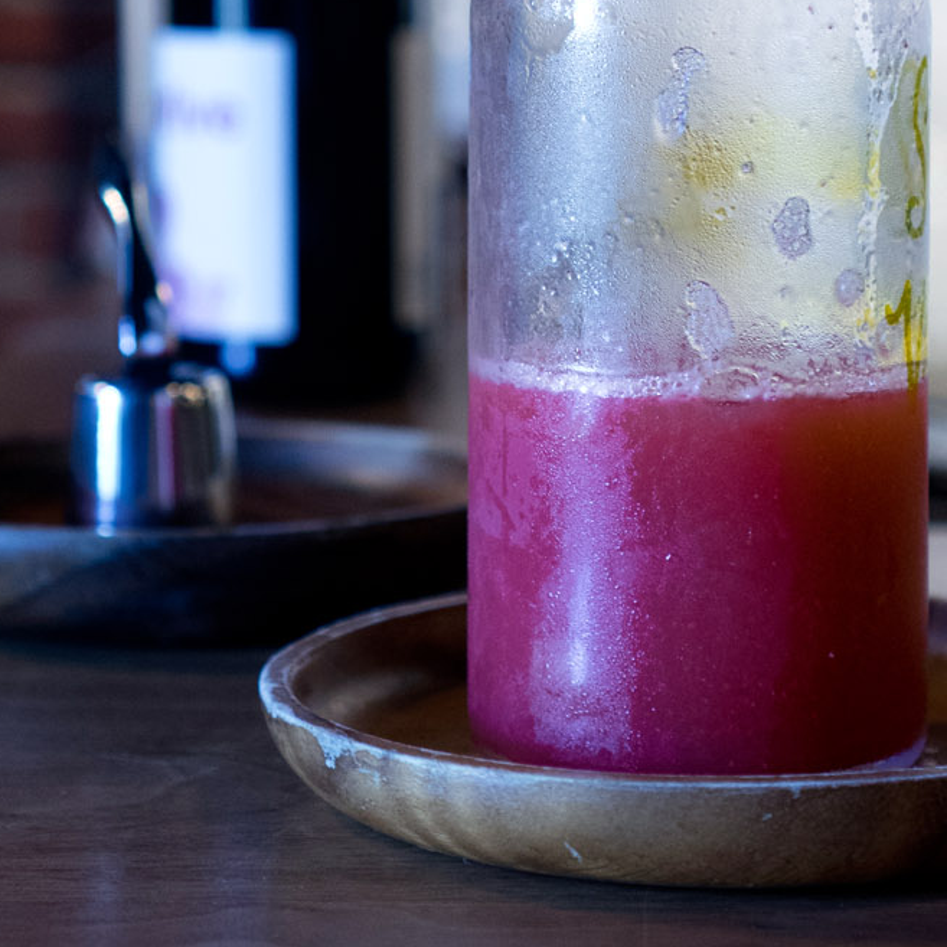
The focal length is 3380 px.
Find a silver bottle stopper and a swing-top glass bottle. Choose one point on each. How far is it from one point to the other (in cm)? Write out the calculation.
Silver bottle stopper: pixel (147, 402), depth ≈ 78.4 cm
Swing-top glass bottle: pixel (701, 178), depth ≈ 60.9 cm
Offset in the image plane ≈ 12.8 cm
Depth offset = 78.4 - 60.9 = 17.5 cm
Straight-line distance = sqrt(offset in the image plane^2 + depth offset^2) = sqrt(12.8^2 + 17.5^2) = 21.7 cm
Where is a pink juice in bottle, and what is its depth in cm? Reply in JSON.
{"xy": [698, 574], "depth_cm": 60.4}
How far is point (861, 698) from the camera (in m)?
0.611
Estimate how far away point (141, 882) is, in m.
0.597
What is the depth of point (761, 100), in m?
0.612
